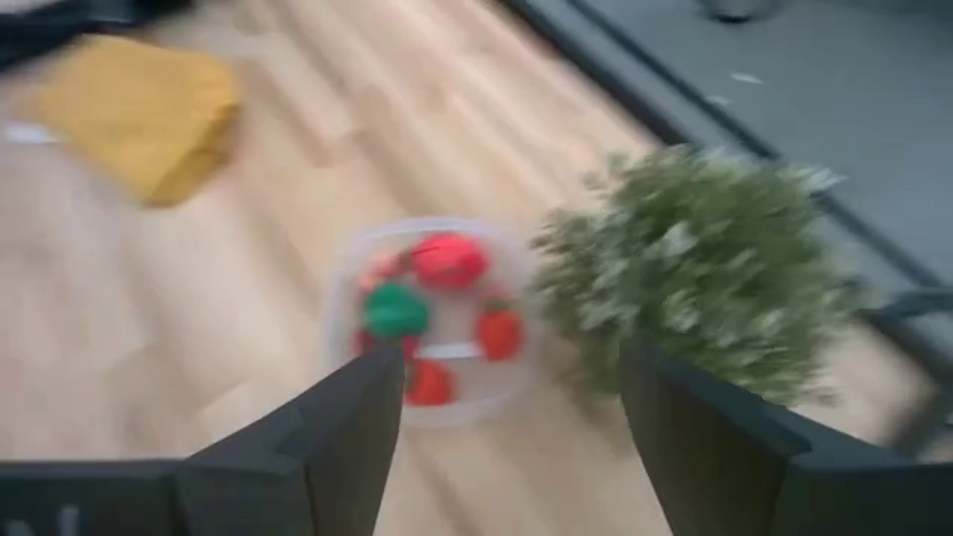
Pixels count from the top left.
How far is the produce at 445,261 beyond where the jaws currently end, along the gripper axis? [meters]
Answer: 0.286m in the pointing direction.
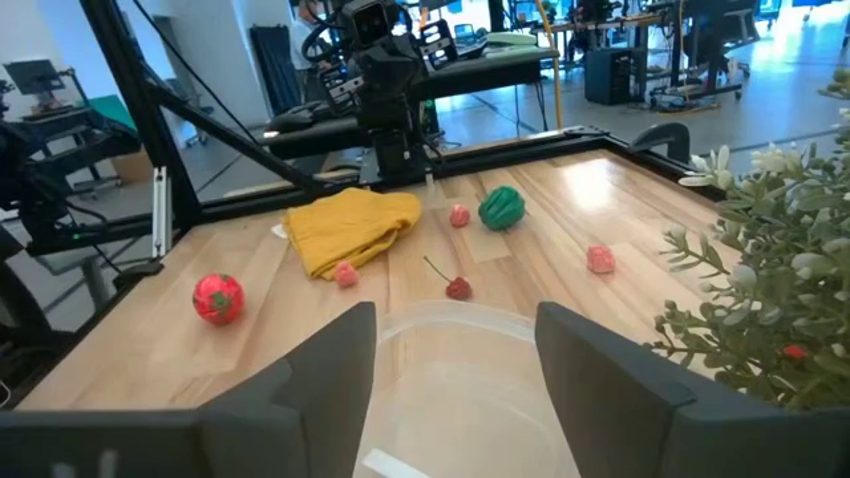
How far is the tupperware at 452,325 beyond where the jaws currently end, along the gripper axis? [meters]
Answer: 0.225m in the pointing direction.
